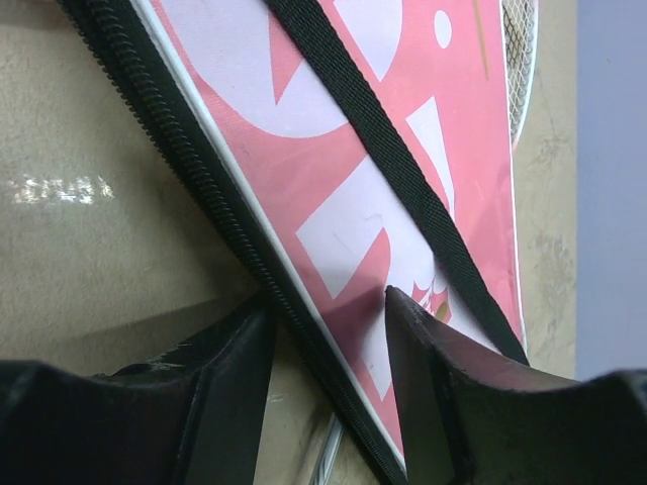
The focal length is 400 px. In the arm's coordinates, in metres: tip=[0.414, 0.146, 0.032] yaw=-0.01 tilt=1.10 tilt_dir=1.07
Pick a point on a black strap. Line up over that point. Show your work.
Black strap: at (394, 152)
Where the gripper would land: (327, 296)
Offset right in the image ≈ 0.036 m
Offset up in the image ≈ 0.060 m
Image right, in the arm's axes = (cos(yaw), sin(yaw)) = (cos(-0.01), sin(-0.01)) = (1.000, -0.010)
Image up, in the arm's axes = (-sin(yaw), cos(yaw)) = (0.010, 1.000)
Move = offset right · image right + offset up · image up = 0.036 · (1.000, -0.010) + 0.060 · (0.010, 1.000) = (0.037, 0.060) m
Target = tip + move = (0.414, 0.146) + (0.037, 0.060) = (0.451, 0.206) m
Length of the move = √(0.037² + 0.060²) = 0.070 m
Lined up before the move (within 0.02 m)? 0.070 ≥ 0.02, so no
